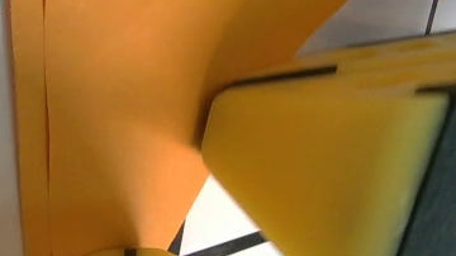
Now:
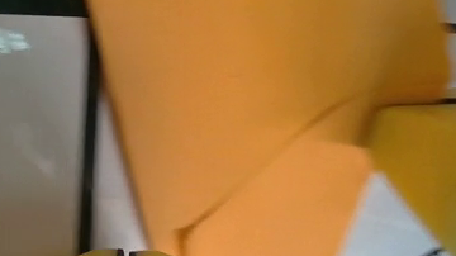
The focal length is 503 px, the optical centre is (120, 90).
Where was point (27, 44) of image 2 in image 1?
moved
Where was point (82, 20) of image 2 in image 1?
moved
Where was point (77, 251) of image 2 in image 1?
on the gripper
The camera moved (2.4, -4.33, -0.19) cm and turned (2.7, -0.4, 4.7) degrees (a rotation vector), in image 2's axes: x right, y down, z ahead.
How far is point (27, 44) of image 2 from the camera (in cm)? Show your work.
Same point in image 1: it moved, so can't triangulate
Depth by eye ≈ 8.0 cm
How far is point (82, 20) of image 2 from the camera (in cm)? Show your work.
Same point in image 1: it moved, so can't triangulate
Depth by eye ≈ 8.6 cm
